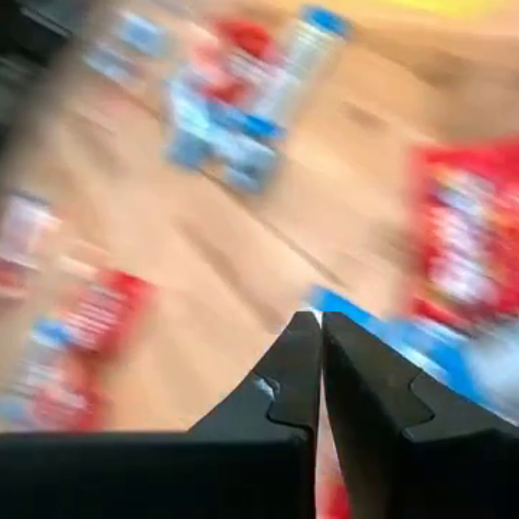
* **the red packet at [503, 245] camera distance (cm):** 17.6
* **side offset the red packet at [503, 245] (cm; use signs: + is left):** -7.2
